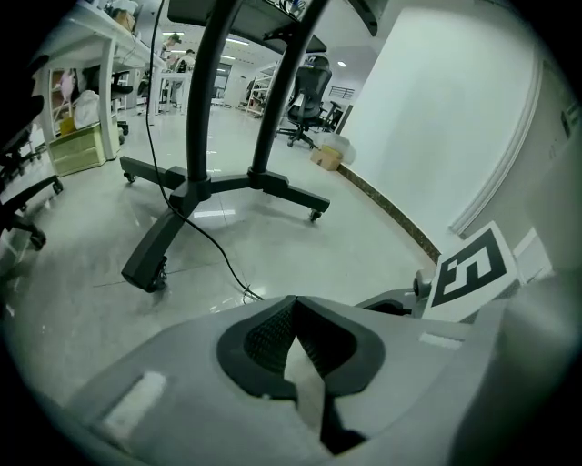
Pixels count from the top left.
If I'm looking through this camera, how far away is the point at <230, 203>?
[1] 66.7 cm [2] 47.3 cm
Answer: [2] 47.3 cm
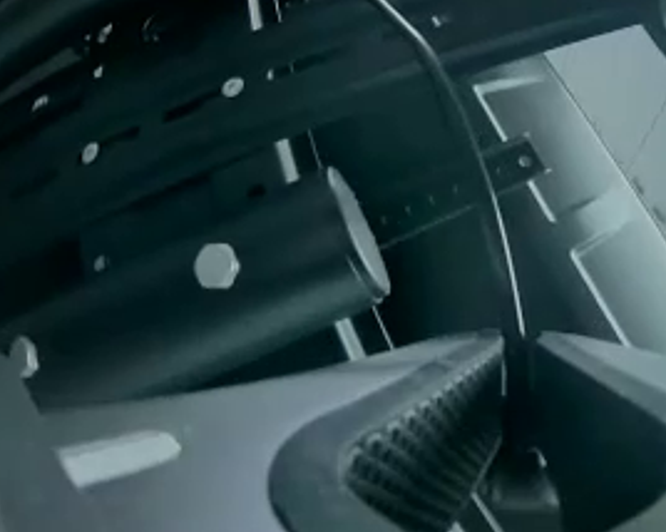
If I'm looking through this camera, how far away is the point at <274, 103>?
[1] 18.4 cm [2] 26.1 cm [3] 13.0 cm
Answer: [1] 18.4 cm
